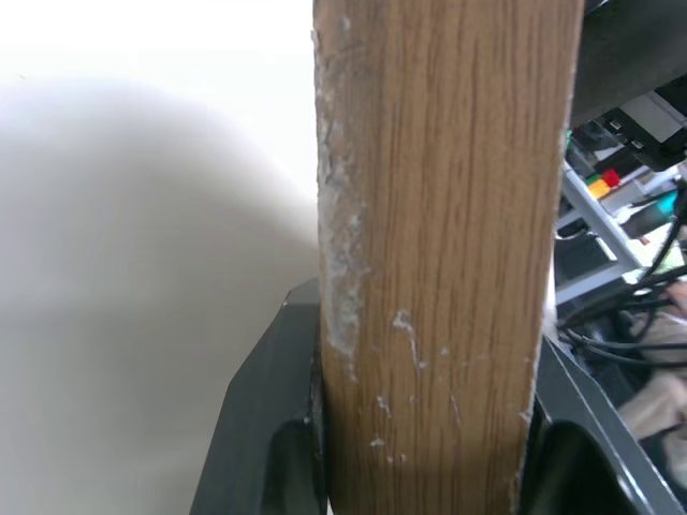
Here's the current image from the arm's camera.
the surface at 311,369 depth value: 0.063 metres
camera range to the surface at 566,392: 0.064 metres
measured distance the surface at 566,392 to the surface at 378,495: 0.032 metres
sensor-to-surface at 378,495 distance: 0.061 metres
